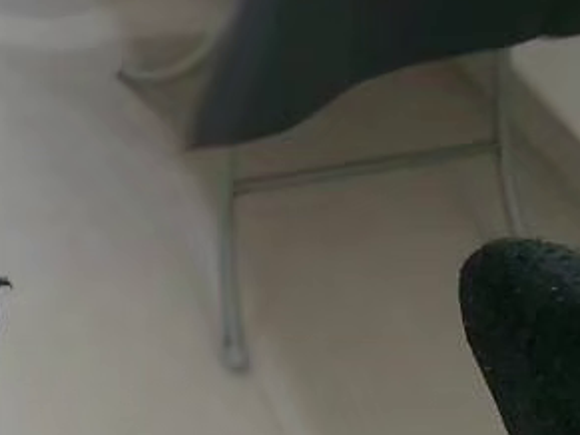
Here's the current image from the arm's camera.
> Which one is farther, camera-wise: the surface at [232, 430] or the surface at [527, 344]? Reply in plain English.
The surface at [232, 430] lies farther out.
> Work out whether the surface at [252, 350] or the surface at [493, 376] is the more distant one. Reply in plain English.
The surface at [252, 350].
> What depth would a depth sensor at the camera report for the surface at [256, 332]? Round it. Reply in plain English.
The camera is 1.05 meters from the surface at [256, 332].
